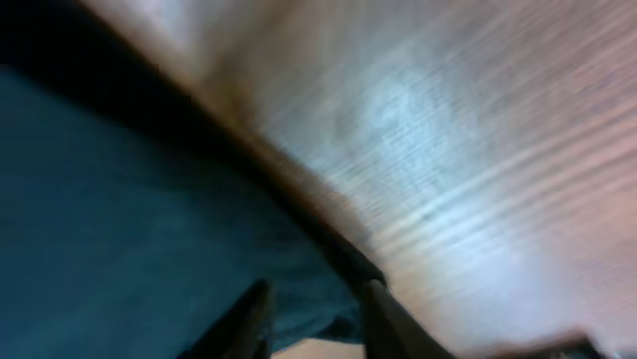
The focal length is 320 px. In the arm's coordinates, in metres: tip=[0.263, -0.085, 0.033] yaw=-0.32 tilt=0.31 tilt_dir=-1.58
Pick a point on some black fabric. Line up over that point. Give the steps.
Black fabric: at (142, 232)
Going straight down, the gripper lands at: (305, 196)
Error right in the image ≈ -0.068 m
Error up in the image ≈ -0.017 m
Image right, in the arm's axes = (cos(yaw), sin(yaw)) = (cos(-0.32), sin(-0.32)) = (0.949, -0.315)
Image up, in the arm's axes = (-sin(yaw), cos(yaw)) = (0.315, 0.949)
Move = error right × image right + error up × image up = -0.068 × (0.949, -0.315) + (-0.017) × (0.315, 0.949) = (-0.070, 0.005) m
Target = tip + move = (0.263, -0.085) + (-0.070, 0.005) = (0.193, -0.080) m
Length of the move = √((-0.070)² + 0.005²) = 0.070 m
Lined up before moving (within 0.02 m)? 0.070 ≥ 0.02, so no
